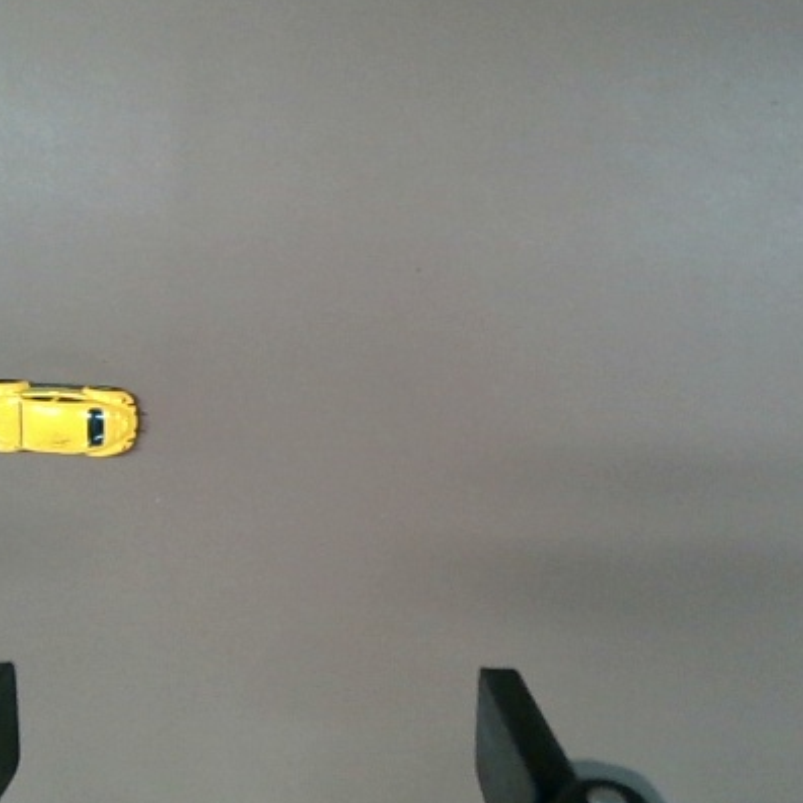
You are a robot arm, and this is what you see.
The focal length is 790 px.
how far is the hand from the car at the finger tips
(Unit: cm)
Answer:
37.4 centimeters from the fingertips.
